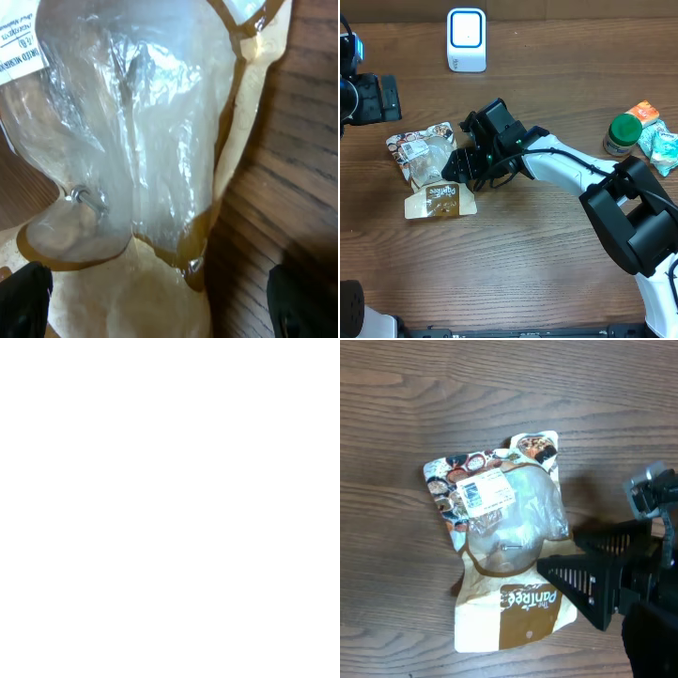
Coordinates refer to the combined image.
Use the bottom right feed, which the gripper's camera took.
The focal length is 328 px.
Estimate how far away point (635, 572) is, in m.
0.25
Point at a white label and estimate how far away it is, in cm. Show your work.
Location: (484, 492)
Opposite edges: (462, 501), (509, 483)
Size in pixels = √((509 − 462)² + (501 − 483)²) = 50 px
True size ≈ 4.9 cm
Distance from the camera = focal length × true size / size in pixels = 328 × 4.9 / 50 = 32.1 cm
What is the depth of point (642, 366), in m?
0.37
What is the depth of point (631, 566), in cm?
25.4
